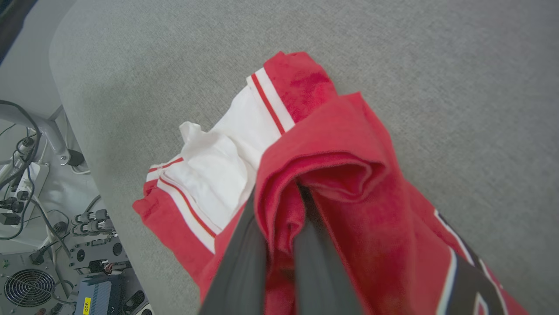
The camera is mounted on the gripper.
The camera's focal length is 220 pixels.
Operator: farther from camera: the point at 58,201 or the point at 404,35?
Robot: point at 58,201
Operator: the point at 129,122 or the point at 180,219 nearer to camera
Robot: point at 180,219
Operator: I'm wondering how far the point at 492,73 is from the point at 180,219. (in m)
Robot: 0.258
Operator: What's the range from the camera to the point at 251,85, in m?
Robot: 0.158
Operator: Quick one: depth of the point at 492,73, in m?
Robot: 0.143
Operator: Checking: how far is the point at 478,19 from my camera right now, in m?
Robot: 0.158
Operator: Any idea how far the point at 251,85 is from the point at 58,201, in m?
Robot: 1.064
